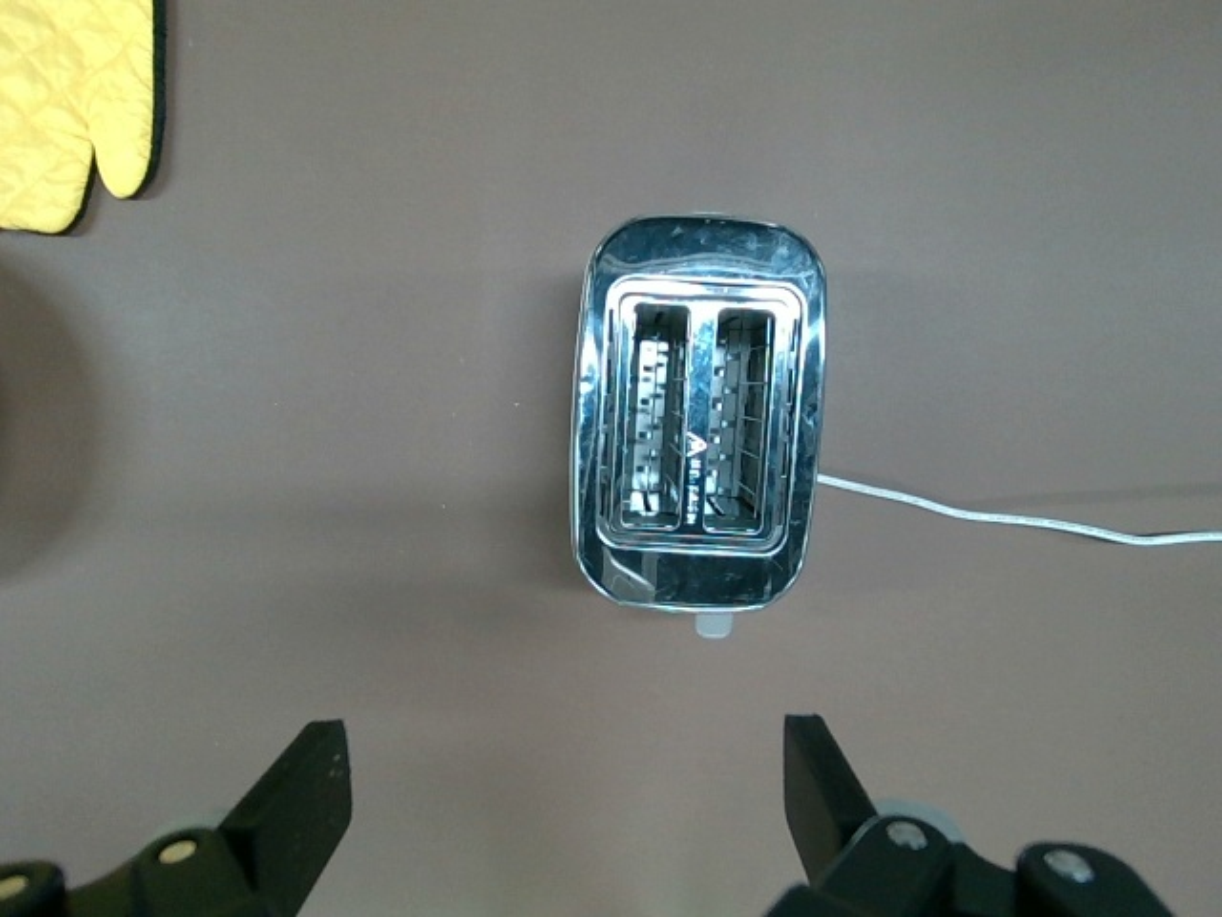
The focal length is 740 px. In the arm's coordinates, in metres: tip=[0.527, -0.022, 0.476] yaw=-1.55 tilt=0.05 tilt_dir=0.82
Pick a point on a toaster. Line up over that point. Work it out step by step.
Toaster: at (703, 440)
Where the gripper would land: (610, 516)
Gap right in the image ~ 0.059 m
Gap up in the image ~ 0.047 m
Image right, in the arm's axes = (cos(yaw), sin(yaw)) = (cos(-1.55), sin(-1.55)) = (0.021, -1.000)
Image up, in the arm's axes = (-sin(yaw), cos(yaw)) = (1.000, 0.021)
Move = gap right * image right + gap up * image up = 0.059 * (0.021, -1.000) + 0.047 * (1.000, 0.021) = (0.048, -0.058) m
Goal = tip + move = (0.527, -0.022) + (0.048, -0.058) = (0.575, -0.080) m
Distance to move = sqrt(0.048**2 + (-0.058)**2) = 0.075 m
Lined up before the move (within 0.02 m)? 0.075 >= 0.02, so no
